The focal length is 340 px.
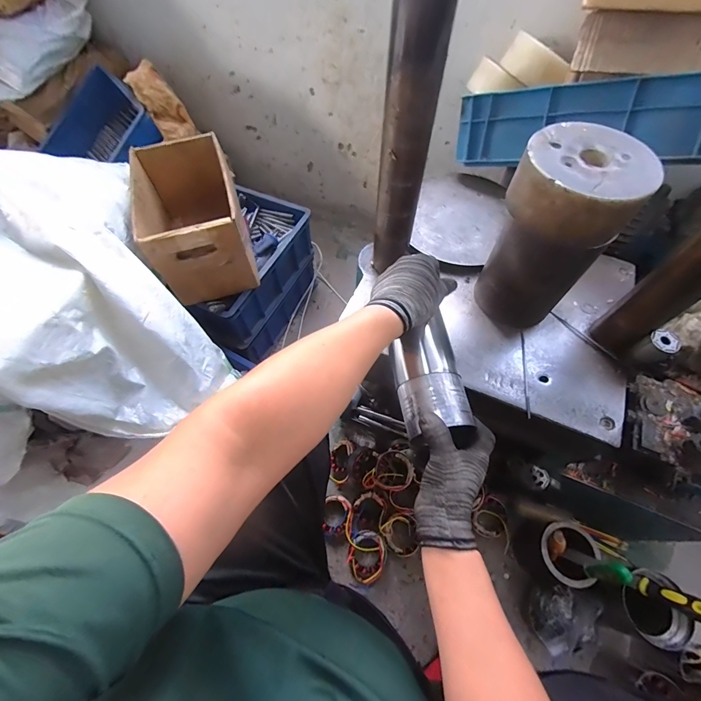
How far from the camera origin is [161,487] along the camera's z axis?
234mm

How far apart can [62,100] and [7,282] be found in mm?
893

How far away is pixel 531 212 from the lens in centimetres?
42.1

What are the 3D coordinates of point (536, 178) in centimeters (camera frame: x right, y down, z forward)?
(21.3, -19.7, 39.4)

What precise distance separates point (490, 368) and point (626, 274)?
353mm

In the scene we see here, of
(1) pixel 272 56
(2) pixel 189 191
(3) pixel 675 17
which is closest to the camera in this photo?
(3) pixel 675 17

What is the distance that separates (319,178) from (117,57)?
2.362 feet

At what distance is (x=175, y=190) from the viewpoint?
84.8 centimetres

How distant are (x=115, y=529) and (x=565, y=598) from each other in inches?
34.27

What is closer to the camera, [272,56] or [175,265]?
[175,265]

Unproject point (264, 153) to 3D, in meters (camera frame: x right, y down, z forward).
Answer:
(-0.323, -0.738, 1.283)

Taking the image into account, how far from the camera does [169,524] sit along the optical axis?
21.9 cm

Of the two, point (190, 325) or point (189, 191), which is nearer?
point (190, 325)

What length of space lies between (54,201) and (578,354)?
87.6 centimetres

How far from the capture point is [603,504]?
77.2 cm

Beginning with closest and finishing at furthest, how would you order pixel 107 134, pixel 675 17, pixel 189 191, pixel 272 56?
pixel 675 17, pixel 189 191, pixel 272 56, pixel 107 134

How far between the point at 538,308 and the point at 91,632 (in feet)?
2.022

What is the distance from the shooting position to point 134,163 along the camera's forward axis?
0.734m

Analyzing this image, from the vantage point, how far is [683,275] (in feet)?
1.394

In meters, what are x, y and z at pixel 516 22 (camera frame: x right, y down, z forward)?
(0.359, -0.706, 0.739)

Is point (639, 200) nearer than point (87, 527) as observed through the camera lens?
No

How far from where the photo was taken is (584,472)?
0.646m

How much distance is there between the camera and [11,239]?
54.4 cm
